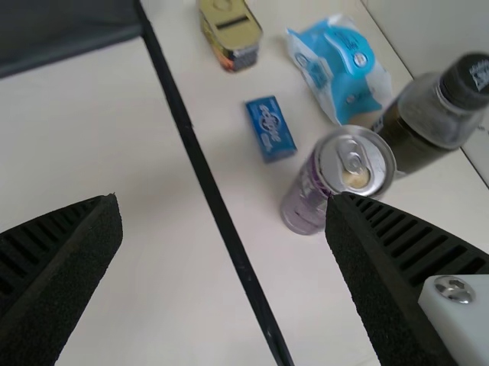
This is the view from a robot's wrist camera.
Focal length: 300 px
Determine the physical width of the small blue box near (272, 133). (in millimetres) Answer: I'd put it at 38 millimetres.
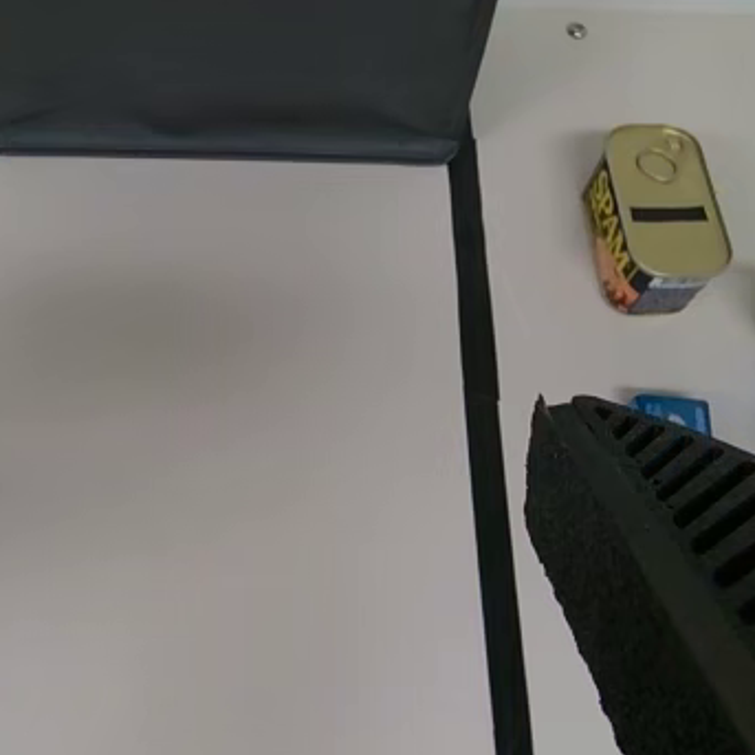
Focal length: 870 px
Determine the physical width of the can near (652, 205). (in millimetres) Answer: I'd put it at 66 millimetres.
